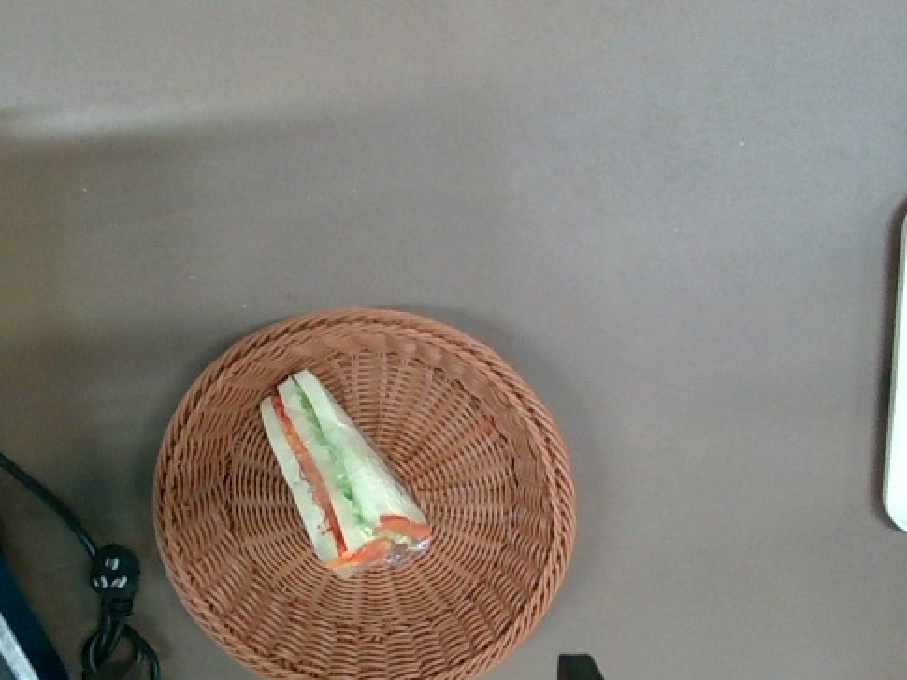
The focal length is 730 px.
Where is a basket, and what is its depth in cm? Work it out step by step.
Position in the image: (468, 436)
Edges: (156, 506), (573, 506)
Size in pixels = 573 - 156 = 417 px
Actual size ≈ 29.0 cm
Depth = focal length × actual size / size in pixels = 730 × 29.0 / 417 = 50.8 cm
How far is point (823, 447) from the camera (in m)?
0.548
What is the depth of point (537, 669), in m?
0.581
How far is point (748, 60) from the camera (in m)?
0.497
